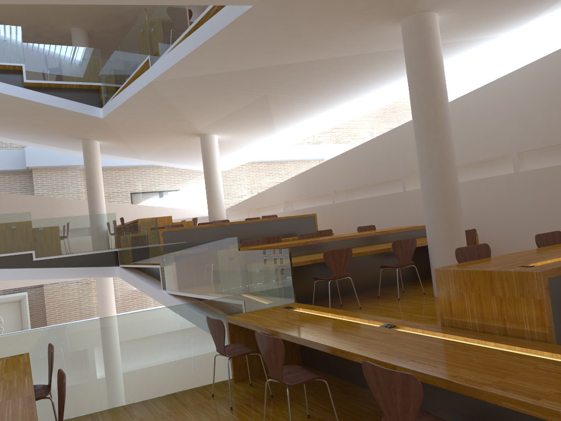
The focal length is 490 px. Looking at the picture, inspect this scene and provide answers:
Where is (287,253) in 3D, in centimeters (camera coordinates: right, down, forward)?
(7, 44, 495)

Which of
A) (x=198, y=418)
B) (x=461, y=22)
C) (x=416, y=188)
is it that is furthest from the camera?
(x=416, y=188)

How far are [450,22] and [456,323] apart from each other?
426cm

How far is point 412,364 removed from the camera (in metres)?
2.46

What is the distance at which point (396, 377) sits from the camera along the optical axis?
6.92 ft

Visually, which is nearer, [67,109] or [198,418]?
[198,418]

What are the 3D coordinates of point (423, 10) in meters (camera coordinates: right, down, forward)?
(1.63, -2.27, 5.52)

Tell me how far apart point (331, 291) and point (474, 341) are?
3606 mm

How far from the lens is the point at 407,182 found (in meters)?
8.59

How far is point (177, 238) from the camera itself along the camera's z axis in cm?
839

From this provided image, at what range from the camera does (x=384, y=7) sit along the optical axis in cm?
533

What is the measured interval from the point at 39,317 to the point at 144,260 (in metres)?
6.82

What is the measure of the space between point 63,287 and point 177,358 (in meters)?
11.1

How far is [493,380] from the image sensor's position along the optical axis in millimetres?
2118

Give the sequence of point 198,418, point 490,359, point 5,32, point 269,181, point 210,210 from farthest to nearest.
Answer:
1. point 269,181
2. point 210,210
3. point 5,32
4. point 198,418
5. point 490,359

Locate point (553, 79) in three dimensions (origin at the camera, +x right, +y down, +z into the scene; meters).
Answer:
(3.44, -1.65, 6.12)

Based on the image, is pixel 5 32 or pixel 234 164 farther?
pixel 234 164

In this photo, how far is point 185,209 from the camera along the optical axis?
15733 millimetres

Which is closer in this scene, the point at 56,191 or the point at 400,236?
the point at 400,236

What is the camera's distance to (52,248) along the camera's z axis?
9.75 metres

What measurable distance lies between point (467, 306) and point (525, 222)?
13.8 ft

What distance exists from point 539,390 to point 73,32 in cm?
1381

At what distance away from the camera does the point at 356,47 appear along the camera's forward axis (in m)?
6.68
